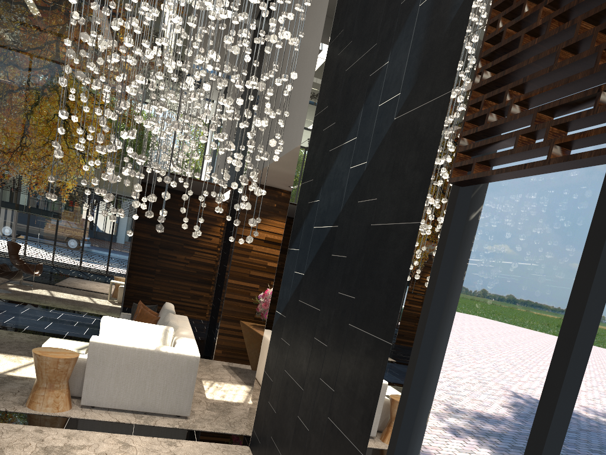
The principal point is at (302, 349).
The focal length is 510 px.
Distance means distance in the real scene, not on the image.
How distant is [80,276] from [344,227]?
6720mm

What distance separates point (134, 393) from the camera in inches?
194

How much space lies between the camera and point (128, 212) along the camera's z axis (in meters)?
8.55

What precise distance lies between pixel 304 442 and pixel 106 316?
275 cm

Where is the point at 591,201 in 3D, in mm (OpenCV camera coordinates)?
(773, -399, 1367)

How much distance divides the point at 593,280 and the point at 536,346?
279 mm

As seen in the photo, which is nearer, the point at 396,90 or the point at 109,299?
the point at 396,90

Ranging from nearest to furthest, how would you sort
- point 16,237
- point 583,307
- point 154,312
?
point 583,307 < point 154,312 < point 16,237

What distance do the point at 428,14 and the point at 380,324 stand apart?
5.03 feet

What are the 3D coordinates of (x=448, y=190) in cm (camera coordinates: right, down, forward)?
(59, -65, 208)

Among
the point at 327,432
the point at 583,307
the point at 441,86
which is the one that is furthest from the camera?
the point at 327,432

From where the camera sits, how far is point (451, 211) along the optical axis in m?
1.92

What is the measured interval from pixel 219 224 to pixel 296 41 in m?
9.28

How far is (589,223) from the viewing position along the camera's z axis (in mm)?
1362

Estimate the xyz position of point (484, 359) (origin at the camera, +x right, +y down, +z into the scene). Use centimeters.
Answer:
(60, 3, 169)

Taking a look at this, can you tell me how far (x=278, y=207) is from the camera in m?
7.82

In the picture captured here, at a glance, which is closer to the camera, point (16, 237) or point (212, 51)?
point (212, 51)

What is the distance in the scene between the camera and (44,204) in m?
7.39

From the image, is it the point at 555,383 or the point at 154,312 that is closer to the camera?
the point at 555,383

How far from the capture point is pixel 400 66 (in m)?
2.73

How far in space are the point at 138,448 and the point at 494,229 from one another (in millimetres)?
3412

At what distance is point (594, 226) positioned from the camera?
1.28m

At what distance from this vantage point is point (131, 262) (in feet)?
37.7
